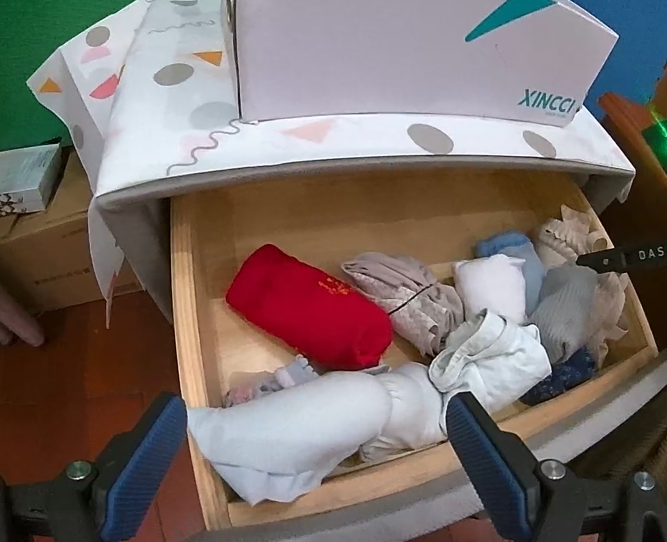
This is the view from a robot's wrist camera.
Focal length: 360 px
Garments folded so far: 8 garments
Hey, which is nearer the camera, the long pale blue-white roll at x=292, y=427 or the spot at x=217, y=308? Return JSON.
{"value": "long pale blue-white roll at x=292, y=427"}

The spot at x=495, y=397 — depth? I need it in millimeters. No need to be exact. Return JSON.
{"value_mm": 225}

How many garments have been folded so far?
8 garments

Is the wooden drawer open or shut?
The drawer is open.

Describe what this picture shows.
A gripper reaches toward a wooden drawer holding rolled and folded fabric items, including a bright red one, beneath a cloth-covered top with a pale box on it.

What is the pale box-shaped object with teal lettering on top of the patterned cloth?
It is a box with the word XINCCI printed on it.

